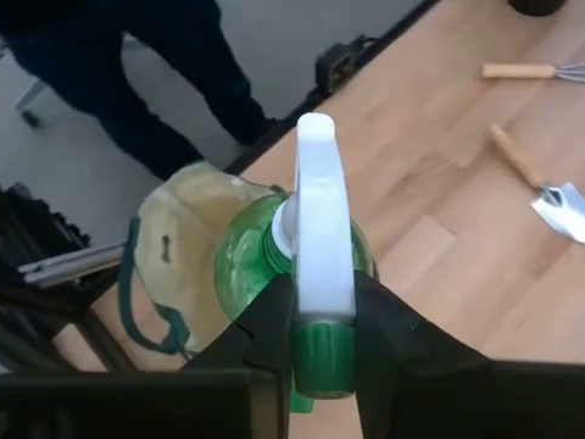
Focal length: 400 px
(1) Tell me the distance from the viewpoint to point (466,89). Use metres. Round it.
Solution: That's 0.54 m.
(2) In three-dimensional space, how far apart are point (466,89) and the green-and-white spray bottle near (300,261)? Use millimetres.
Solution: It comes to 532 mm.
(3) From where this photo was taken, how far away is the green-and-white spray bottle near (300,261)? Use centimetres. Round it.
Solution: The camera is 10 cm from the green-and-white spray bottle near (300,261).
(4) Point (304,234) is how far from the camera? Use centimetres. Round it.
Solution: 10 cm from the camera.
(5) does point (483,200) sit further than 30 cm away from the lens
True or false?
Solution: true
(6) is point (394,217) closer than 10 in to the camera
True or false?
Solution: false
